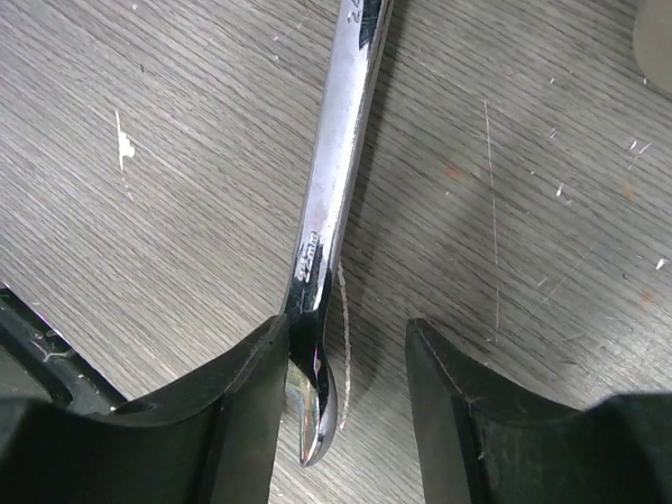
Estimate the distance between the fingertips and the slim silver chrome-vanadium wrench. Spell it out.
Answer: Four inches
